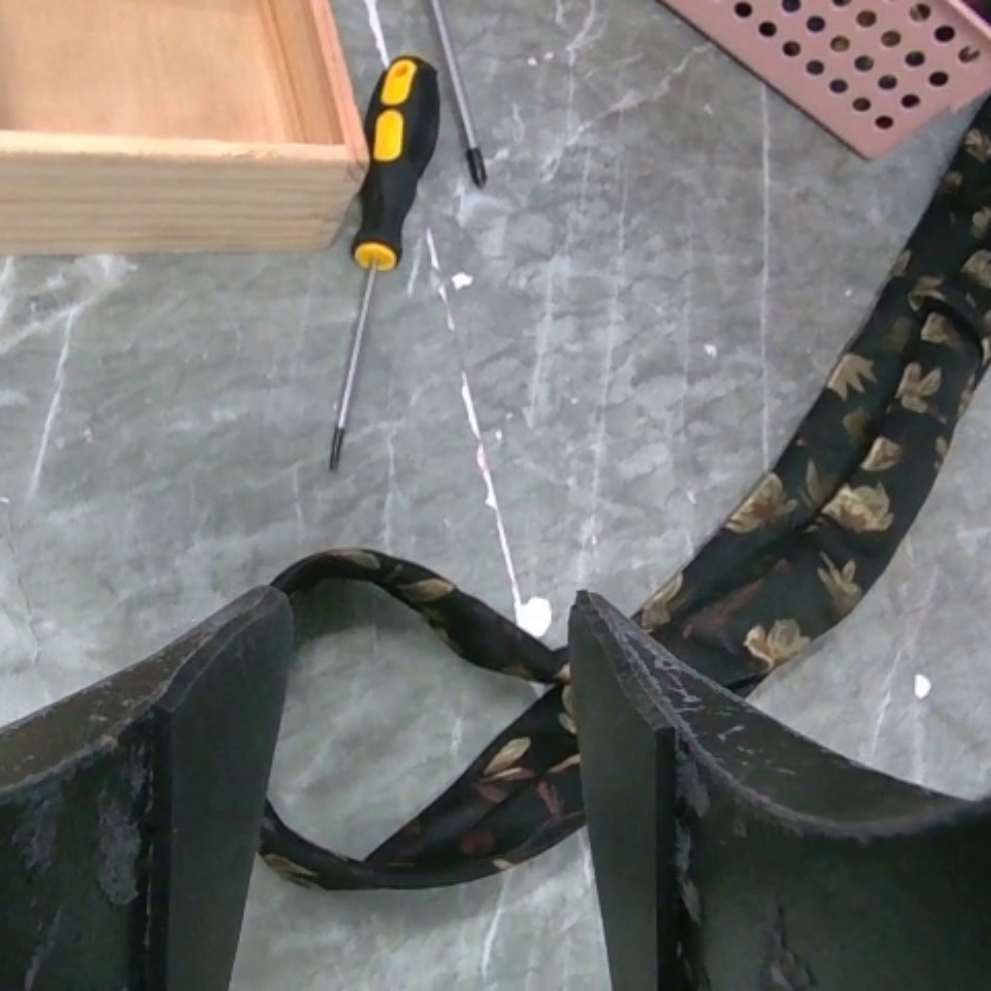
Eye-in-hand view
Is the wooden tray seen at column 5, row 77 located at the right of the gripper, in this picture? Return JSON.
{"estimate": false}
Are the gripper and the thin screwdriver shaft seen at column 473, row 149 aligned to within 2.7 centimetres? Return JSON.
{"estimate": false}
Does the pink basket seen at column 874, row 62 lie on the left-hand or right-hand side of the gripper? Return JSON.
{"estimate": "right"}
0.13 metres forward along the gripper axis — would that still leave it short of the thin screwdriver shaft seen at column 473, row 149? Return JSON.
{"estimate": true}
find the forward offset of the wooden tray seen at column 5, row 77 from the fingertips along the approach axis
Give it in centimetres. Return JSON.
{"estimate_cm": 19.5}
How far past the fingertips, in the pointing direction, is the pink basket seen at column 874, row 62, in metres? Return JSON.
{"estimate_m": 0.334}
